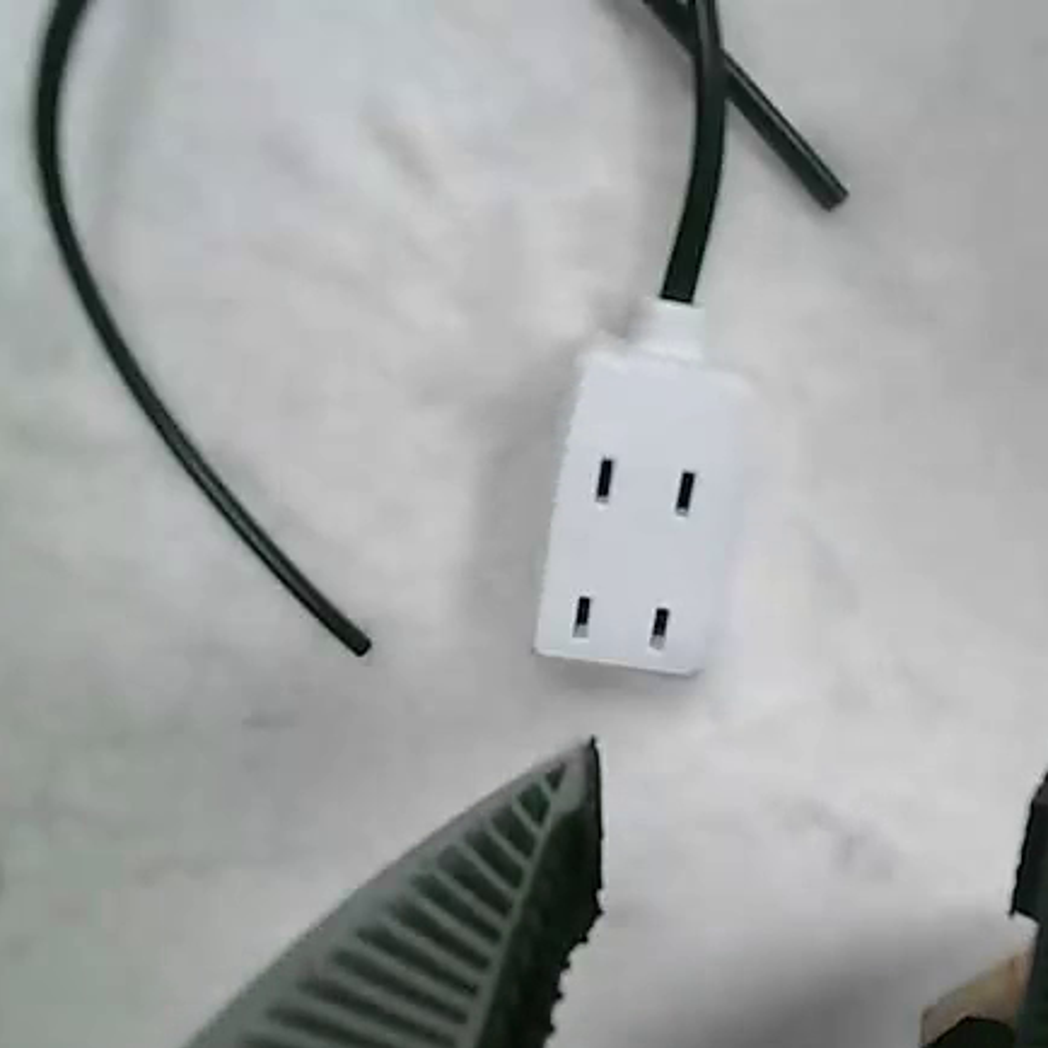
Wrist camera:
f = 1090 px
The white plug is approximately three centimetres in width.
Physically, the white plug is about six centimetres in length.
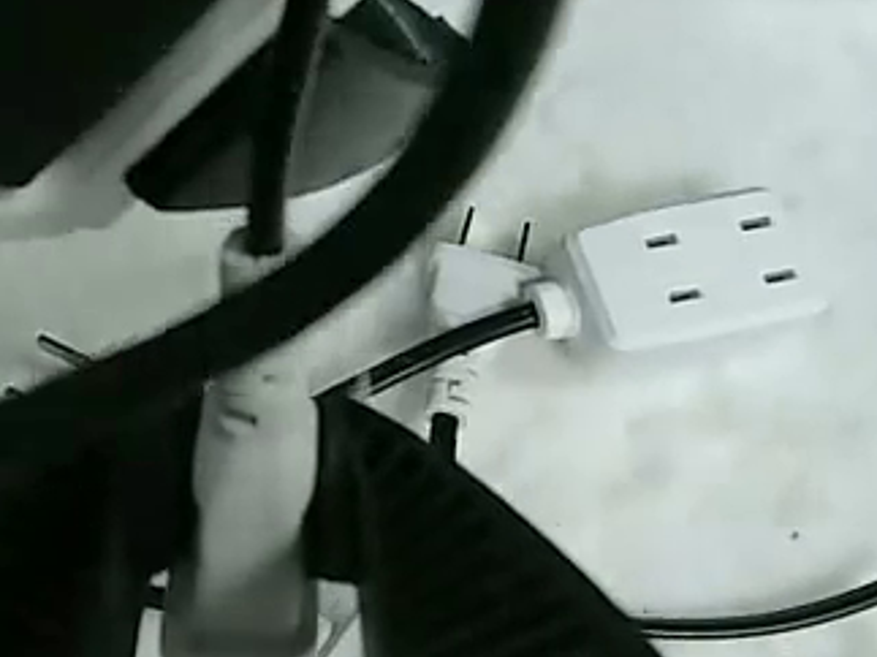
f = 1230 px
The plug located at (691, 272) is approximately three centimetres in width.
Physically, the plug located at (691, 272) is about five centimetres in length.
